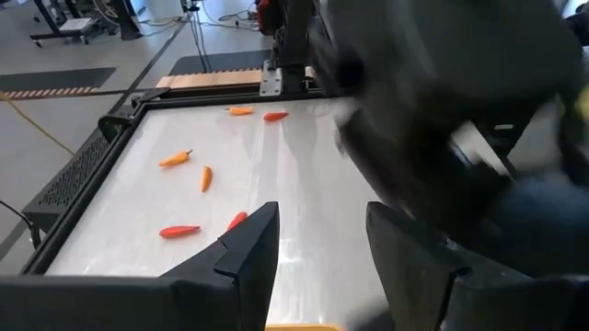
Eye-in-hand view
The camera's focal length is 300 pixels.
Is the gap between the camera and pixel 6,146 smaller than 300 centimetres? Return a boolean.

true

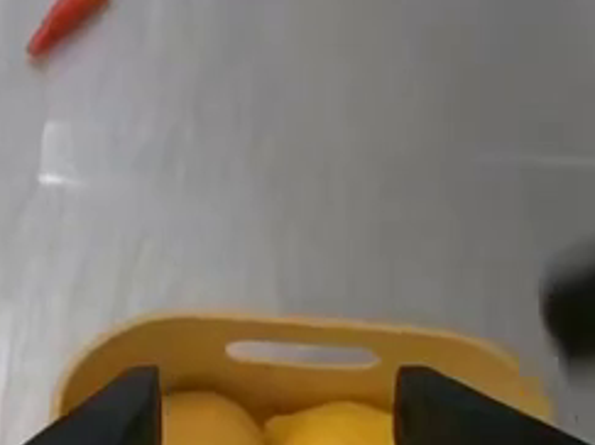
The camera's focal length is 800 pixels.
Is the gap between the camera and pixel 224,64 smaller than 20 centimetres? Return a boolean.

false

